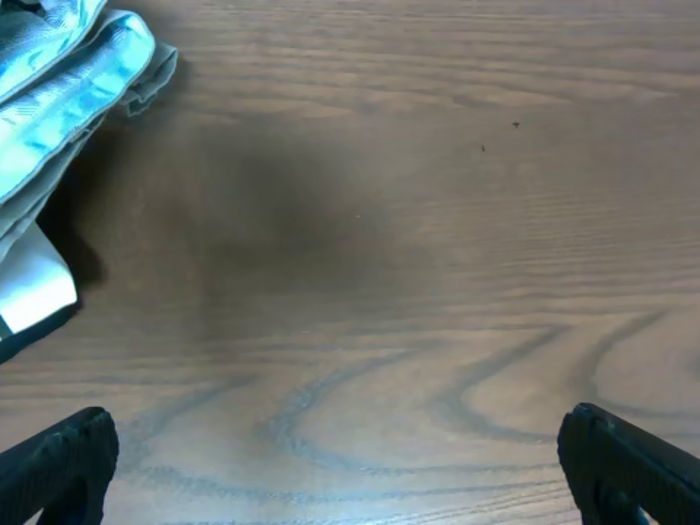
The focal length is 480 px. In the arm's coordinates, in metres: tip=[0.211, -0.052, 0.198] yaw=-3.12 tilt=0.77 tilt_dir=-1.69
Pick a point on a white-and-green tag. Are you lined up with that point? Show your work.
White-and-green tag: pixel (15, 296)
Spot straight below the gripper: (290, 418)
Error right in the image: about -0.142 m
Error up in the image: about 0.057 m
Image right, in the arm's axes = (cos(yaw), sin(yaw)) = (cos(-3.12), sin(-3.12)) = (-1.000, -0.022)
Image up, in the arm's axes = (-sin(yaw), cos(yaw)) = (0.022, -1.000)
Move = error right * image right + error up * image up = -0.142 * (-1.000, -0.022) + 0.057 * (0.022, -1.000) = (0.143, -0.054) m
New position = tip + move = (0.211, -0.052) + (0.143, -0.054) = (0.354, -0.106) m
Length of the move = sqrt(0.143^2 + (-0.054)^2) = 0.153 m
Lined up (within 0.02 m)? 0.153 >= 0.02, so no
